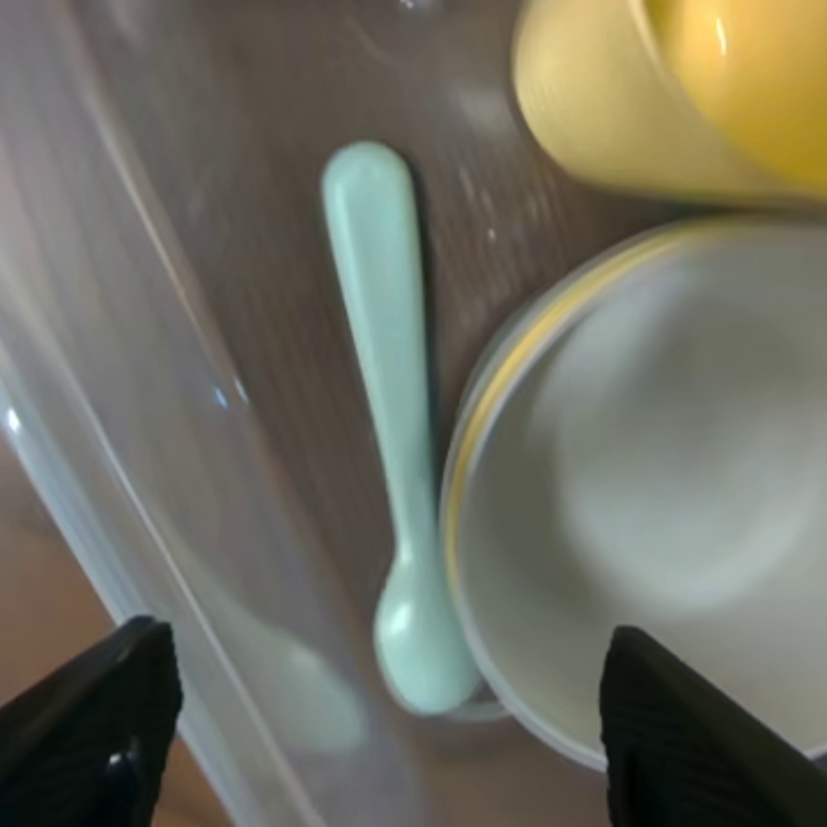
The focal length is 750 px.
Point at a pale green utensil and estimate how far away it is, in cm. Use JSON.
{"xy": [423, 655], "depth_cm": 21.3}
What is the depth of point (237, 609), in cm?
21.4
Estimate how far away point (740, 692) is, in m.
0.172
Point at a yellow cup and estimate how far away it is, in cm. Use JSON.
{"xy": [704, 129], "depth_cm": 10.1}
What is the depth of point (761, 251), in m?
0.146
